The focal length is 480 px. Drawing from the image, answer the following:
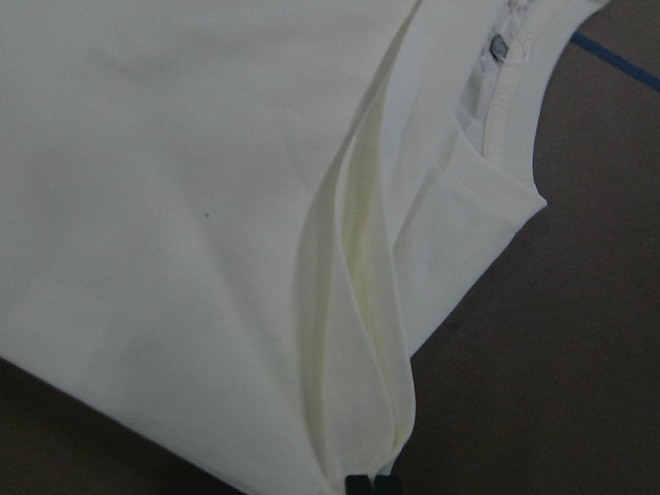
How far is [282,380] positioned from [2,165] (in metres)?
0.138

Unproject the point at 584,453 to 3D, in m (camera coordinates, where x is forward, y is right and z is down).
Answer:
(0.206, 0.109, 0.090)

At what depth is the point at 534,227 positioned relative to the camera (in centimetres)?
23.8

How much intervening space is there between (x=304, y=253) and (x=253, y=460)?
0.083m

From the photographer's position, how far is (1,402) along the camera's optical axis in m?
0.167

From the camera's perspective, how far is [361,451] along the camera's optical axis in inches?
6.73

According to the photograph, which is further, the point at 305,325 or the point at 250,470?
the point at 305,325

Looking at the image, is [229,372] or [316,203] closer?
[229,372]

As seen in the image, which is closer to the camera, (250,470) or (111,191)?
(250,470)

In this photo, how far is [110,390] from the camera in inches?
6.95

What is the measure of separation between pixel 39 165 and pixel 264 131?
93mm

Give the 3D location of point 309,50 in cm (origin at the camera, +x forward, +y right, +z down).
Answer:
(23.9, -1.1, -9.8)

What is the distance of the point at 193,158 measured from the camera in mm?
207

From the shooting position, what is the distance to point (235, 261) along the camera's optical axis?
19.9cm

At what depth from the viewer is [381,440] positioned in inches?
6.83

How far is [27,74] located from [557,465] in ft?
0.914

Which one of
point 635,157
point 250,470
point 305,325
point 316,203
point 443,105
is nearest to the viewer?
point 250,470

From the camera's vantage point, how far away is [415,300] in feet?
0.677

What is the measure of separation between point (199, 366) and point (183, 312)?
2.2cm

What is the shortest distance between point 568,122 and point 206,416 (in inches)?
9.43

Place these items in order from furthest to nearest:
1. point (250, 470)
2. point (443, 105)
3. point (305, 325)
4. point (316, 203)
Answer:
point (443, 105), point (316, 203), point (305, 325), point (250, 470)

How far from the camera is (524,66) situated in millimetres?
267

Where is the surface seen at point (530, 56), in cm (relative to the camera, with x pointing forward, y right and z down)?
(27.1, 11.3, -10.8)
